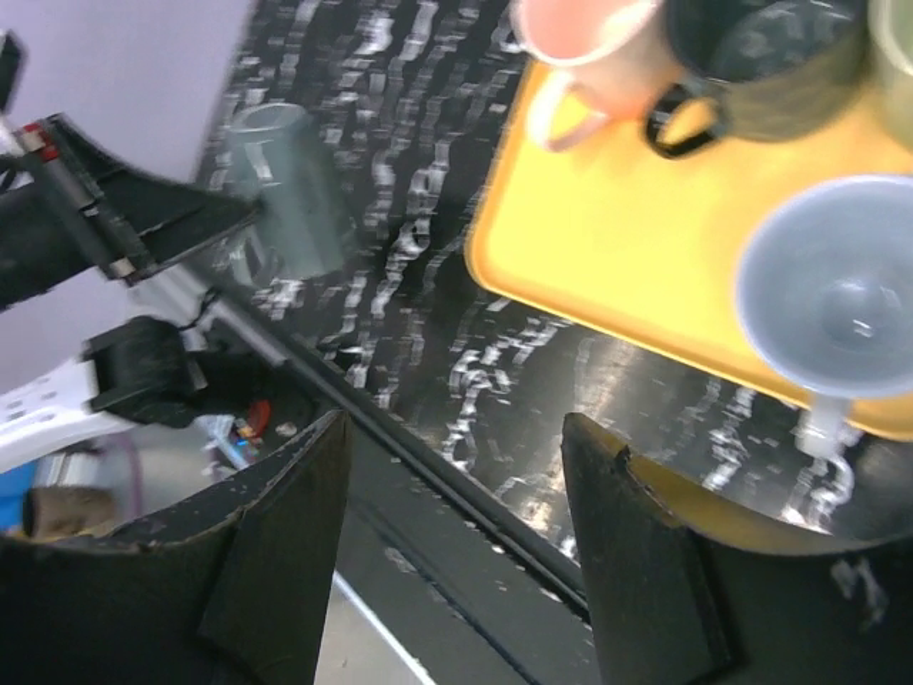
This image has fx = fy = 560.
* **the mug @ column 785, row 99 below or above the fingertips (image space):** above
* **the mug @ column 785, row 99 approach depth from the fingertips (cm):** 17.6
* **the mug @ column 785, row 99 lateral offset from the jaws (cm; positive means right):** 15.5
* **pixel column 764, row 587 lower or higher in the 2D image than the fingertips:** lower
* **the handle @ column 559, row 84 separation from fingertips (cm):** 24.0
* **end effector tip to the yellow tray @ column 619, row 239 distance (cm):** 25.6
